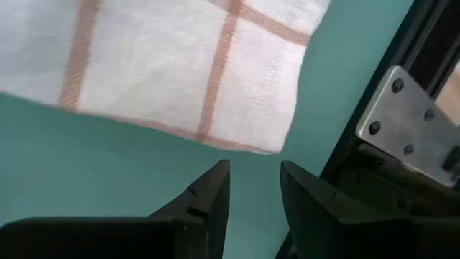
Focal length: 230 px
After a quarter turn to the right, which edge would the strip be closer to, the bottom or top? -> Top.
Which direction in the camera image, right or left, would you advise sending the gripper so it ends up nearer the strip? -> Left.
